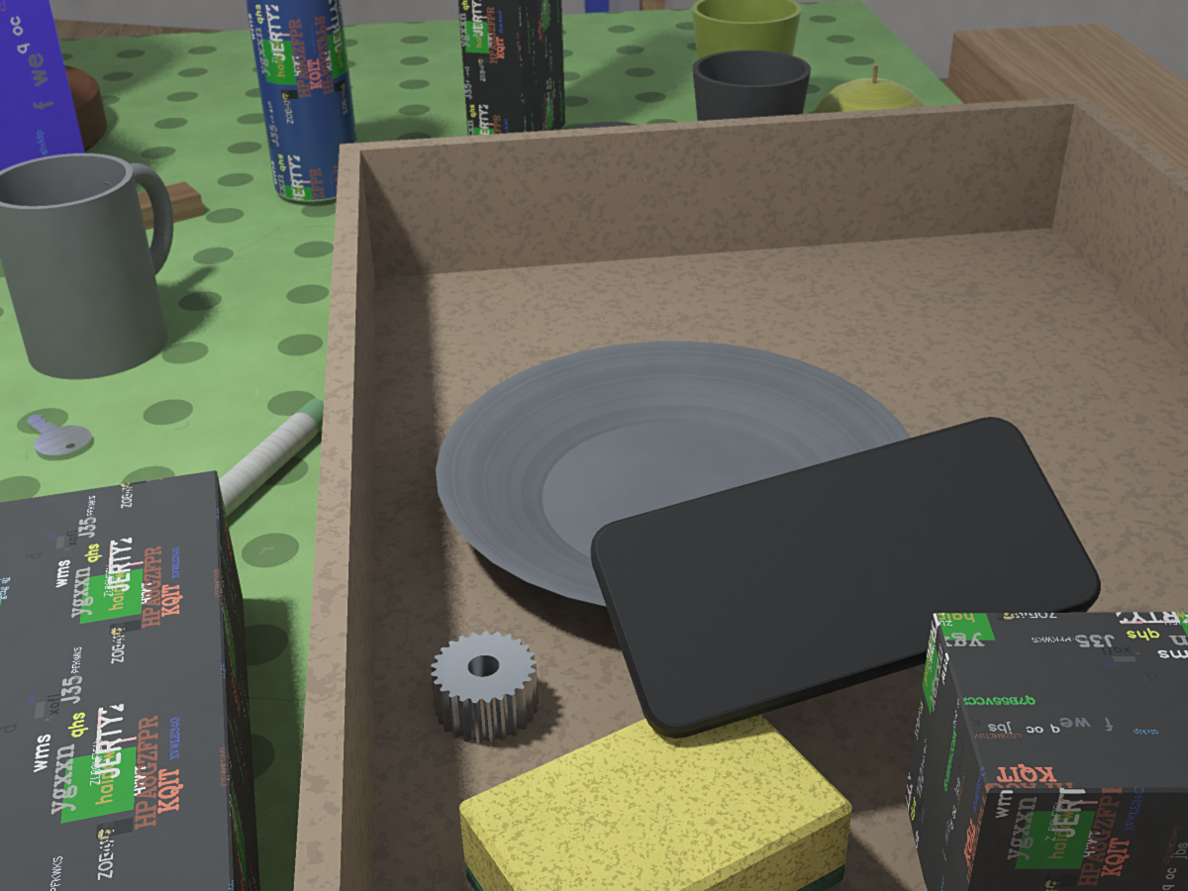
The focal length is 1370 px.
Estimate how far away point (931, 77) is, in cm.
100.2
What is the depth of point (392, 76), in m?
1.026
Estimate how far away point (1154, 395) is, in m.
0.618
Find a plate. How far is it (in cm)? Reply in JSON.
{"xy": [636, 445], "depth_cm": 58.5}
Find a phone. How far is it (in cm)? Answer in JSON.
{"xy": [833, 572], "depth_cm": 42.0}
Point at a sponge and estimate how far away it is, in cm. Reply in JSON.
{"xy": [662, 818], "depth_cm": 37.7}
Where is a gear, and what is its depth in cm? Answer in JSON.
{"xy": [485, 687], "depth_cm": 44.1}
